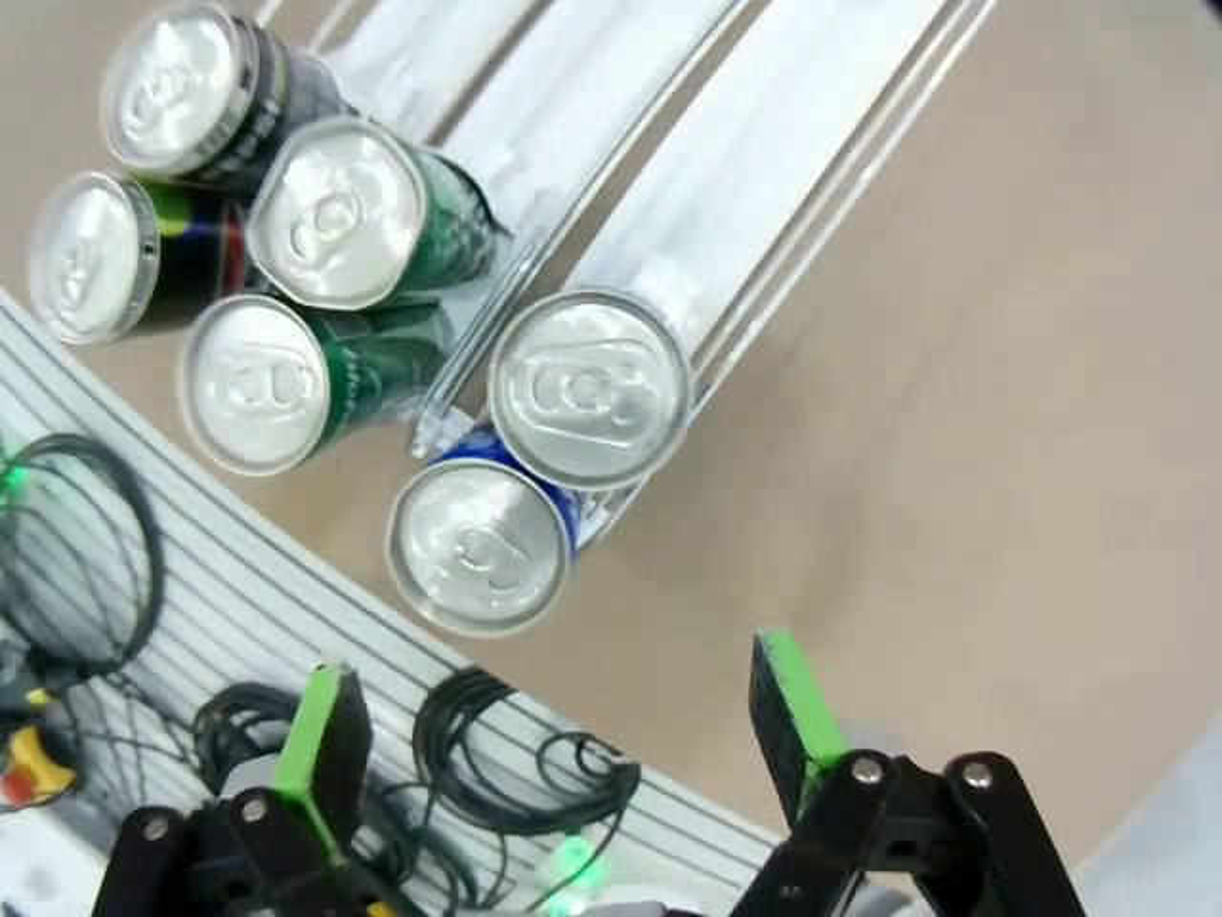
The physical width of one of the blue cans comes out to 0.050 m.
The distance between the lens and the blue cans is 0.165 m.
